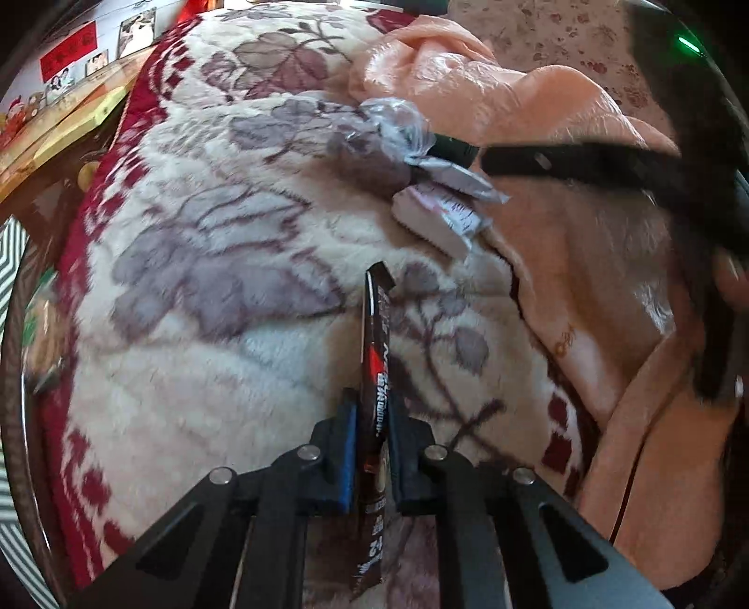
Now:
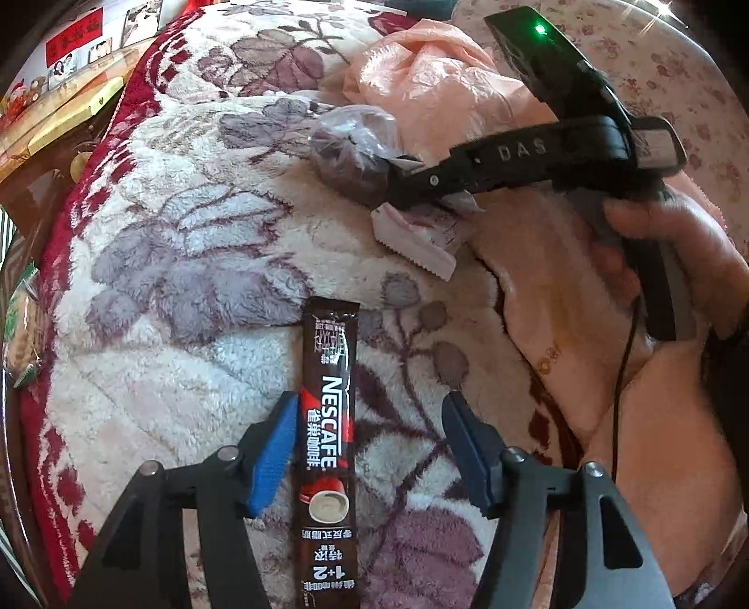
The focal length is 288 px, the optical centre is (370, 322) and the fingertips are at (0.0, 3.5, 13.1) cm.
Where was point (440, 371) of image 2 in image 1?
[462, 355]
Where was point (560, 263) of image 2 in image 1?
[574, 249]
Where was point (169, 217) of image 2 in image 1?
[188, 218]
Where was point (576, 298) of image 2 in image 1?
[588, 283]
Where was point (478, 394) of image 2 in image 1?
[498, 377]
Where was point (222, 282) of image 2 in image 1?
[247, 277]
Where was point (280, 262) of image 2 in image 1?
[303, 256]
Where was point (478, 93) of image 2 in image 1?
[484, 86]
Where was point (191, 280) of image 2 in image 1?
[216, 277]
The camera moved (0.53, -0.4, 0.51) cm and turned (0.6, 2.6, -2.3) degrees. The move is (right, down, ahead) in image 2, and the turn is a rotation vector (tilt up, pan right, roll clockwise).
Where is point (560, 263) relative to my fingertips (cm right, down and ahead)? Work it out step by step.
Match in image 1: (574, 249)
Lens distortion: too large to triangulate
Depth by eye ~ 18.4 cm
Right of the camera ~ 14.7 cm
Down from the camera ~ -4.6 cm
Offset = (right, down, depth) - fingertips = (14.7, -4.6, 18.4) - (0.0, 3.5, 13.1) = (14.7, -8.1, 5.3) cm
If I closed now, would that point be between the fingertips? no
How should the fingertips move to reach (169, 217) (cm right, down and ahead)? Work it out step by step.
Match in image 1: (188, 218)
Lens distortion: too large to triangulate
Depth by eye ~ 14.0 cm
Right of the camera ~ -12.7 cm
Down from the camera ~ -6.7 cm
Offset = (right, down, depth) - fingertips = (-12.7, -6.7, 14.0) - (0.0, 3.5, 13.1) = (-12.7, -10.2, 0.9) cm
If I closed now, would that point be between the fingertips? no
